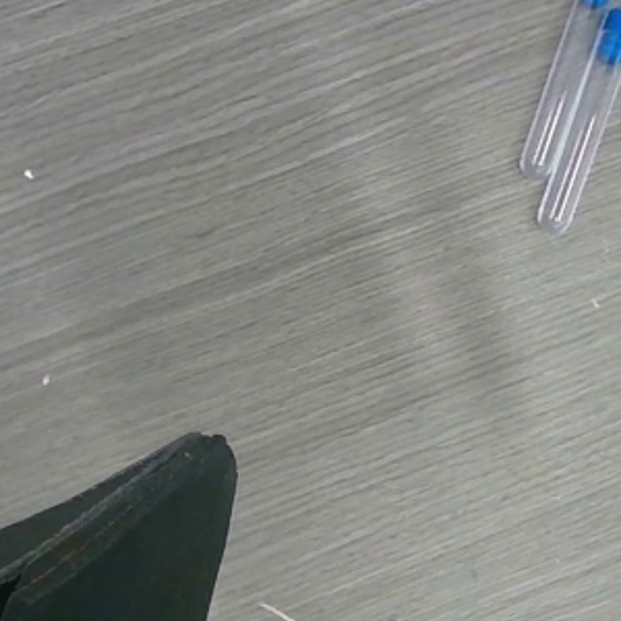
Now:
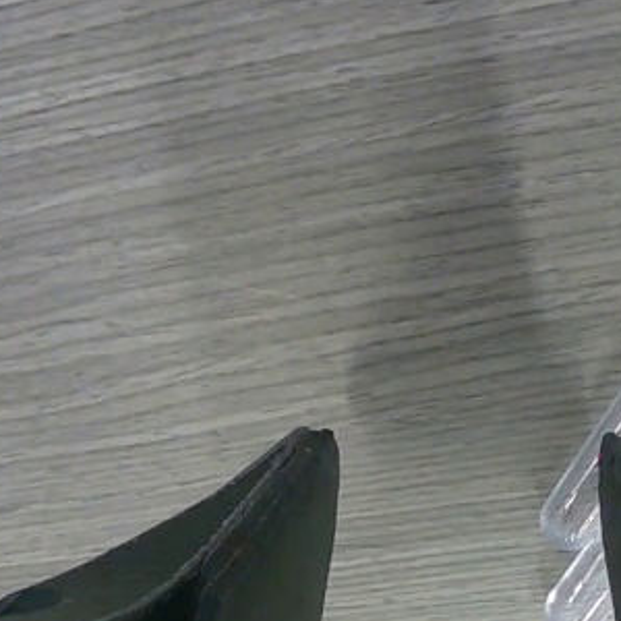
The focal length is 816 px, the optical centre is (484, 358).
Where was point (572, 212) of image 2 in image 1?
out of view
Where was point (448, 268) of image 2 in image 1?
[449, 33]
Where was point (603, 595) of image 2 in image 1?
[569, 215]
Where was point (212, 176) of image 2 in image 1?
[320, 3]
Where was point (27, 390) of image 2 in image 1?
[220, 147]
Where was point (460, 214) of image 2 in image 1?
[451, 3]
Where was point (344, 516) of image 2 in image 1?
[414, 193]
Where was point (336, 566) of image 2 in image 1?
[413, 229]
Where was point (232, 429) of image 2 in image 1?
[344, 149]
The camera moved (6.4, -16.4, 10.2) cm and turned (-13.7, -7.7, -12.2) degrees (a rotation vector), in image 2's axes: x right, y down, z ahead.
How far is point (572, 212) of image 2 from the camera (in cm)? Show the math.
Same point in image 1: out of view, so can't triangulate
Depth by eye ≈ 15.0 cm
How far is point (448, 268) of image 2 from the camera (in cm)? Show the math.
Same point in image 1: (449, 33)
Lens distortion: small
With the camera's turn undone = (449, 33) rotated by (13.7, 7.7, 12.2) degrees = (665, -213)
Disparity in y = -213 − 268 = -481 px
Pixels from centre = -213 − 358 = -571 px
Depth = (focal length × move down − pixels from centre × move ahead) ÷ disparity = (816 × (-16.4) − (-571) × 10.2) ÷ (-481) = (-13382.4 − (-5824.2)) ÷ (-481) = -7558.2 ÷ (-481) = 15.7 cm
